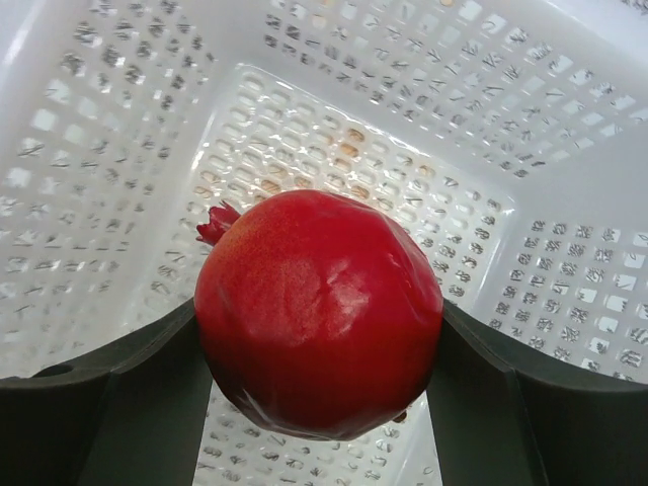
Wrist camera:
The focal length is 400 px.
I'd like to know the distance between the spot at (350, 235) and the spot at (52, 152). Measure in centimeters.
That's roughly 11.7 cm.

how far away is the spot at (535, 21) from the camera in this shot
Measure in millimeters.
Estimated at 150 mm.

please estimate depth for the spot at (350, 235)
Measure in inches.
The camera is 3.9 in from the spot at (350, 235).

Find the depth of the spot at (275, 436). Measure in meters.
Maybe 0.235 m.

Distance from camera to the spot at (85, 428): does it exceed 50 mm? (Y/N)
Y

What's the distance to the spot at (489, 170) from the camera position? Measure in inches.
The spot at (489, 170) sits about 9.4 in away.

